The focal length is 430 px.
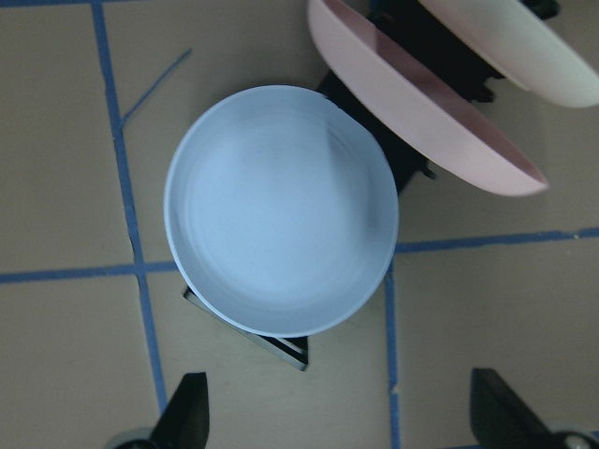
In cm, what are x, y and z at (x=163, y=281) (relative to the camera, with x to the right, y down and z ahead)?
(-12.9, 5.3, 39.8)

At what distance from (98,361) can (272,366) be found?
165 millimetres

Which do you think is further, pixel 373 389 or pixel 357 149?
pixel 373 389

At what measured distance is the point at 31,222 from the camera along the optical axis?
0.385m

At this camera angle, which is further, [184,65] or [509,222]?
[509,222]

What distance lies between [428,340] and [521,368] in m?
0.108

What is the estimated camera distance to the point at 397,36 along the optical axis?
366 mm

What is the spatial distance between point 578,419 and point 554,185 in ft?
0.859

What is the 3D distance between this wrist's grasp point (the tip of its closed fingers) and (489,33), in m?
0.202

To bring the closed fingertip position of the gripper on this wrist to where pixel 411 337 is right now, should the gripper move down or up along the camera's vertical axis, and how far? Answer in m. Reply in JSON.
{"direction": "down", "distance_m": 0.053}

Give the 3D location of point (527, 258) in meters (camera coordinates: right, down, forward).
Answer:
(0.215, 0.034, 0.416)

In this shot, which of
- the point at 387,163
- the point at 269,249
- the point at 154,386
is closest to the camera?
the point at 387,163

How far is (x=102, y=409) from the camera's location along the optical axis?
420 mm

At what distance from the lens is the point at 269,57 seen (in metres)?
0.371

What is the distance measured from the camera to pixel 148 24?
36.3 centimetres

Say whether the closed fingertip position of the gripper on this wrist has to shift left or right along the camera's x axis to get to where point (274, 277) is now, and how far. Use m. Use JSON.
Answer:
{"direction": "left", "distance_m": 0.038}

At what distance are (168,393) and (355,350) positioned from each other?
0.187 meters

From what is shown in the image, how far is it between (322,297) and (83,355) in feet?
0.766

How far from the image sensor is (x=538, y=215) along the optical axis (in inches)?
16.00

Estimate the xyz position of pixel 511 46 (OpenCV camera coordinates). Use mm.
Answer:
(115, -98, 238)

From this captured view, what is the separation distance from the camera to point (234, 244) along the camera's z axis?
388mm

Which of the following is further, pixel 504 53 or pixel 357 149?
pixel 357 149

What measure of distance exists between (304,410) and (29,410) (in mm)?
267

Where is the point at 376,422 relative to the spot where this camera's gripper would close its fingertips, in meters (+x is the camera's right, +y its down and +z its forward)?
(0.063, 0.145, 0.282)

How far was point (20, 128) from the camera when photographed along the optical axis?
0.370 m

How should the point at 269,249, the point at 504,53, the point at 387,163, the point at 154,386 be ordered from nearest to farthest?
1. the point at 504,53
2. the point at 387,163
3. the point at 269,249
4. the point at 154,386

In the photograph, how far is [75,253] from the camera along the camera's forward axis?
39.2 cm
